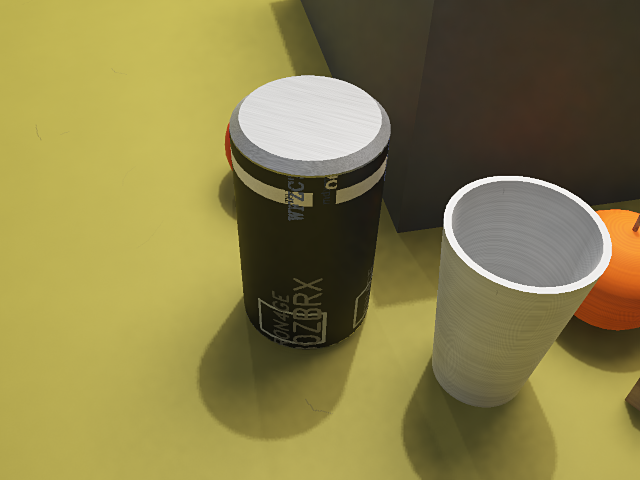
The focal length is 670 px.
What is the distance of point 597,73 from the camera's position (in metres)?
0.342

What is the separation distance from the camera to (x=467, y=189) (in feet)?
0.914

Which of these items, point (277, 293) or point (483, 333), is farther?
point (277, 293)

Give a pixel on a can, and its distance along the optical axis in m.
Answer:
[308,206], 0.262 m

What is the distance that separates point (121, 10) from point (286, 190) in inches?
15.58

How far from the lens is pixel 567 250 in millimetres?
286

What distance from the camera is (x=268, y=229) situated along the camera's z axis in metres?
0.277

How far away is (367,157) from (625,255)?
144mm

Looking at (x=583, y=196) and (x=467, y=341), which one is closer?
(x=467, y=341)

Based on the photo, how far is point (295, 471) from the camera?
0.293 meters

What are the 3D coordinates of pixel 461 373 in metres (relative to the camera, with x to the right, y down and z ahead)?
(0.064, 0.060, 0.302)

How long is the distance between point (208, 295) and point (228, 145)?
90 mm

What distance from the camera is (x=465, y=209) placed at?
284mm

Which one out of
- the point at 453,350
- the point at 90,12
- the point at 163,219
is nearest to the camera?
the point at 453,350

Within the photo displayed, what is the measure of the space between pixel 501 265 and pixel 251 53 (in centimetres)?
30.4

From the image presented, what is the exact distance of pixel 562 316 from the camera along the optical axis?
258 millimetres

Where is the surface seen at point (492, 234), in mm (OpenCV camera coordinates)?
(78, -2, 303)

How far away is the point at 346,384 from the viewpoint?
32.4 cm
